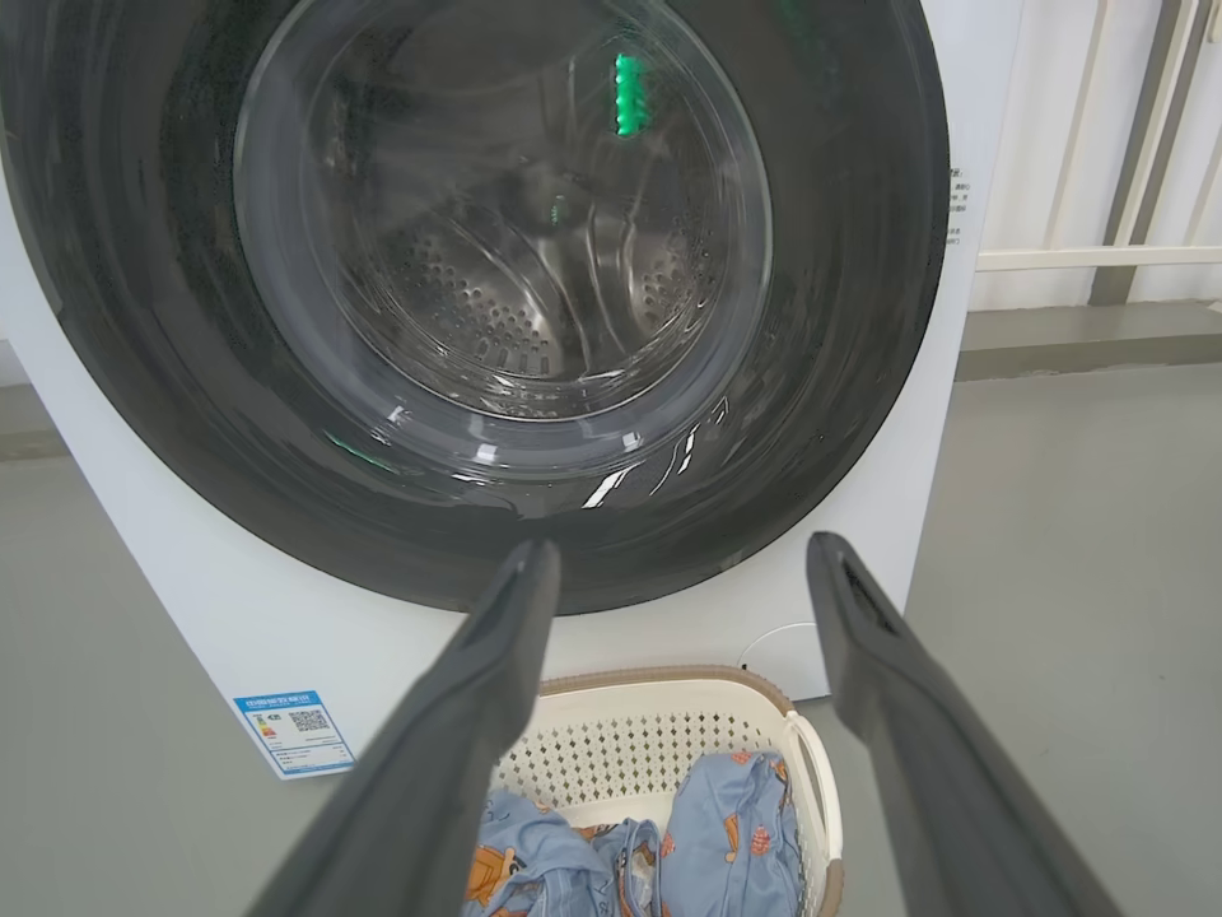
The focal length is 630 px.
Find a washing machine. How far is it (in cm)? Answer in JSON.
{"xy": [467, 275], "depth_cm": 39.1}
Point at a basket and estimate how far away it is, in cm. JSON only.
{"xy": [609, 746], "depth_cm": 51.0}
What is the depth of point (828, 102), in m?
0.311
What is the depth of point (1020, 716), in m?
0.597
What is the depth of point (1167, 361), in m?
1.338
